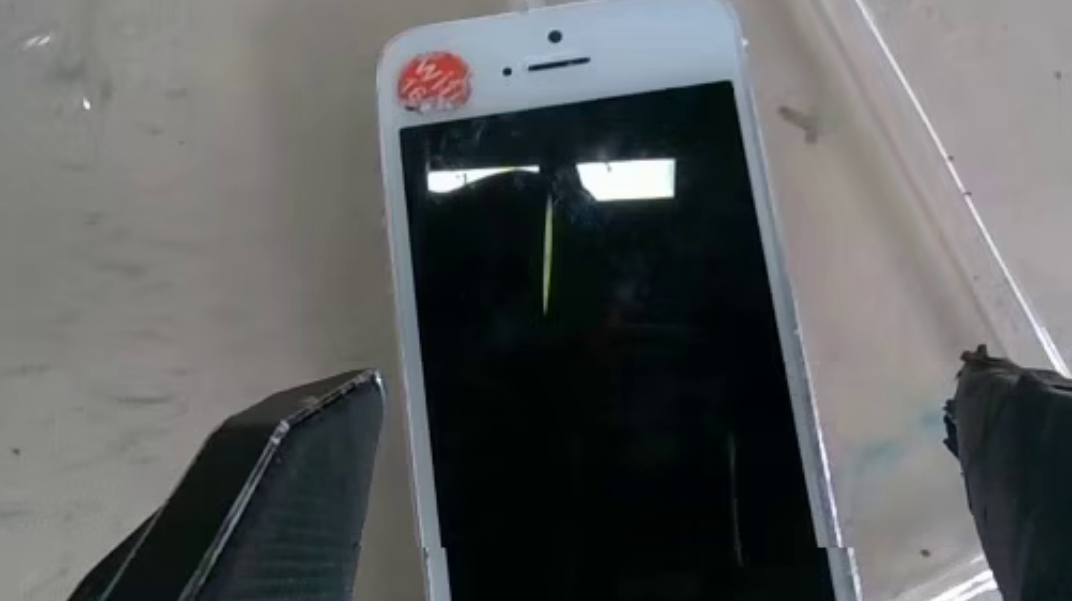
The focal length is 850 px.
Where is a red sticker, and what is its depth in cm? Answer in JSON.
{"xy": [433, 82], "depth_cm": 12.9}
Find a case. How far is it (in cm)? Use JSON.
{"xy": [904, 283], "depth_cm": 14.3}
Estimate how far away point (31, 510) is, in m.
0.116
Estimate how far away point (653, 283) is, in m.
0.118
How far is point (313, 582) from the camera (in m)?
0.078
